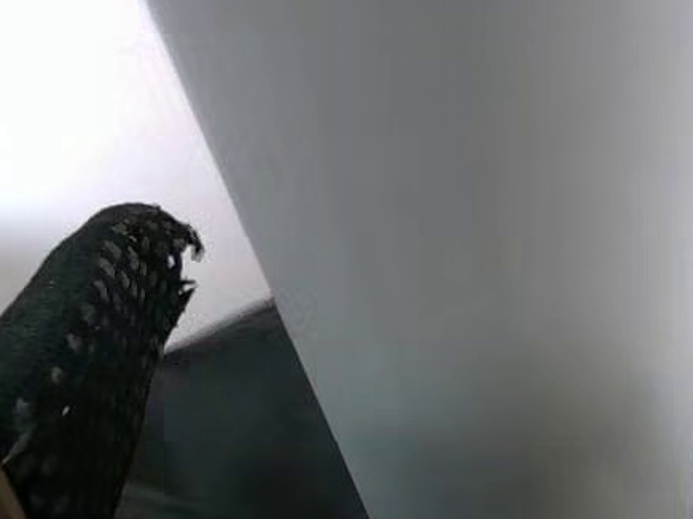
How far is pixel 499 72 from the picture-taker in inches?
1.60

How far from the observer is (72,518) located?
6.6 cm

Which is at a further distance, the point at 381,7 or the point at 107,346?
the point at 107,346

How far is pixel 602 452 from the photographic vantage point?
63mm

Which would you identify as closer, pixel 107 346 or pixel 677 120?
pixel 677 120

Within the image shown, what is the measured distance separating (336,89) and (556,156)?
0.02 meters

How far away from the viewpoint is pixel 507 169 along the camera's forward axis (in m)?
0.04

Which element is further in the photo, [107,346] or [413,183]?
[107,346]

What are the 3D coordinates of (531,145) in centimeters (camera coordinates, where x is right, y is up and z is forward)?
(1.3, 0.8, 4.4)

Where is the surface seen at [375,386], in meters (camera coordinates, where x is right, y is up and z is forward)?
(0.003, -0.012, 0.062)

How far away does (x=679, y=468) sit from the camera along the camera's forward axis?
0.217 feet

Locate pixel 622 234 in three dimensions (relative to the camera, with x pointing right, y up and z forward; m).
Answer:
(0.021, 0.002, 0.049)

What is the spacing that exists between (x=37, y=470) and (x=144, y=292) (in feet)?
0.09

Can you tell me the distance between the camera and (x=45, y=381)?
0.06 m

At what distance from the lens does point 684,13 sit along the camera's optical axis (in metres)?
0.04

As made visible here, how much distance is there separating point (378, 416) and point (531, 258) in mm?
25

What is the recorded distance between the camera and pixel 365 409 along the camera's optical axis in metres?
0.07

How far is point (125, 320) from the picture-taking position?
0.249 feet

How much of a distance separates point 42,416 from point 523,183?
0.162 feet

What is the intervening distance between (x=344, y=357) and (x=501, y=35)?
3.4 cm

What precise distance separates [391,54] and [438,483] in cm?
4.5
